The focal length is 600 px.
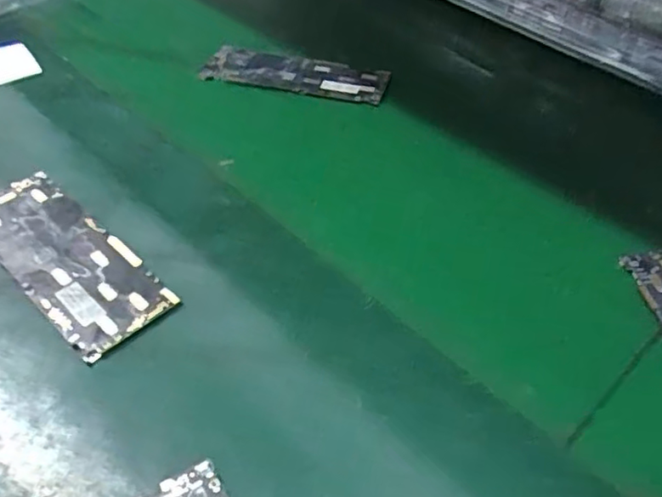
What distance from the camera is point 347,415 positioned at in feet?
0.74

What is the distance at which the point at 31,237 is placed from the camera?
0.29 meters

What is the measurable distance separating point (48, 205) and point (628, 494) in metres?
0.28

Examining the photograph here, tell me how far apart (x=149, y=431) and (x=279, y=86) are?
0.26 metres

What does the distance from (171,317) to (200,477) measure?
0.07 metres

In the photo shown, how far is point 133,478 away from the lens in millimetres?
210

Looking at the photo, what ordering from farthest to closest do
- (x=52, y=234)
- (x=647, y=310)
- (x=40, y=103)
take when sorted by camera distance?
(x=40, y=103) > (x=52, y=234) > (x=647, y=310)

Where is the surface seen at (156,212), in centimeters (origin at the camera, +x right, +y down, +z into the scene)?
(-8.6, -1.8, 30.6)

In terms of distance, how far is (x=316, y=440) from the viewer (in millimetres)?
221

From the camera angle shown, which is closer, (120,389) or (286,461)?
(286,461)

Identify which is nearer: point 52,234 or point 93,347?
point 93,347

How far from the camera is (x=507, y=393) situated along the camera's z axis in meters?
0.23

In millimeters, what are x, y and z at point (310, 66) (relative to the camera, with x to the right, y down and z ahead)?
(-14, -125, 419)

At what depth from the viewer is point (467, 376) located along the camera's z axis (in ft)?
0.76

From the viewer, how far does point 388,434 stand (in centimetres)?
22.0

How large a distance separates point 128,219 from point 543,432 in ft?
0.69

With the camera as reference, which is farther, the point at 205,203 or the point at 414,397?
the point at 205,203

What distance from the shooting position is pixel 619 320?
0.869 feet

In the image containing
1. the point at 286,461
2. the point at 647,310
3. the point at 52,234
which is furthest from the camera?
the point at 52,234

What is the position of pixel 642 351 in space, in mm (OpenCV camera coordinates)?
(134, 44, 252)

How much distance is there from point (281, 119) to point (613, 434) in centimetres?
27.6

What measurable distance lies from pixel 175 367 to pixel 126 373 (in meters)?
0.02

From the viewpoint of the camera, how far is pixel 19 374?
0.25m
